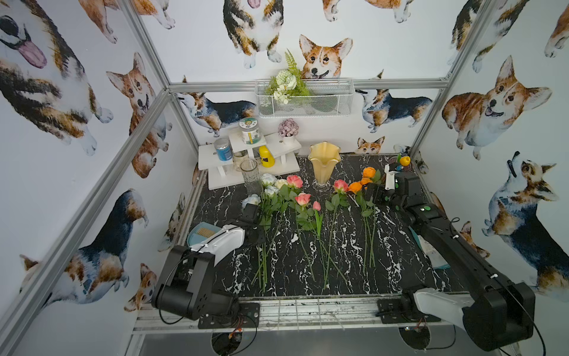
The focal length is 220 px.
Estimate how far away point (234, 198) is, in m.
1.073
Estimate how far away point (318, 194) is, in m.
1.078
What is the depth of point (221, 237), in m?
0.566
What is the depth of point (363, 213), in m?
0.995
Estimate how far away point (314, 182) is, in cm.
111.0
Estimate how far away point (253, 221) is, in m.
0.734
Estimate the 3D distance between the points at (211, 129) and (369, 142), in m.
0.850
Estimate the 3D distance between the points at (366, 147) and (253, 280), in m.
0.887
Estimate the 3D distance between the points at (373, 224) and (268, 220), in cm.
46.3
